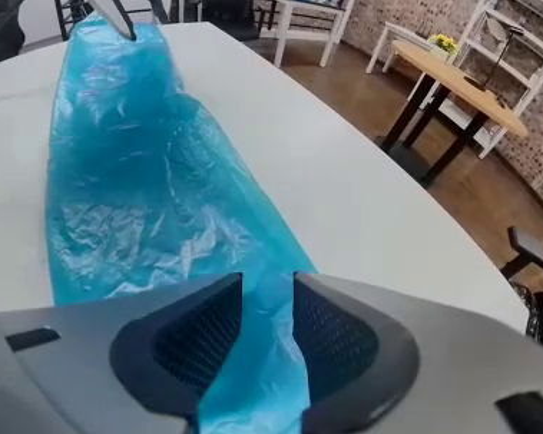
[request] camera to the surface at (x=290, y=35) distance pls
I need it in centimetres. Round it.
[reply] roughly 266 centimetres
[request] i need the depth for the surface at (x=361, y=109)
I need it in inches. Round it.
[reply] roughly 72 inches
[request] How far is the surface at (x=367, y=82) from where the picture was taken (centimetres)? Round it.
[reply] roughly 226 centimetres
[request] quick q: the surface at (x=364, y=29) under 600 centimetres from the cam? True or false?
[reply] true
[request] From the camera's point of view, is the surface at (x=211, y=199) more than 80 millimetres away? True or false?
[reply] true
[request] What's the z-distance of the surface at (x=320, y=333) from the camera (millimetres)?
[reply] roughly 96 millimetres
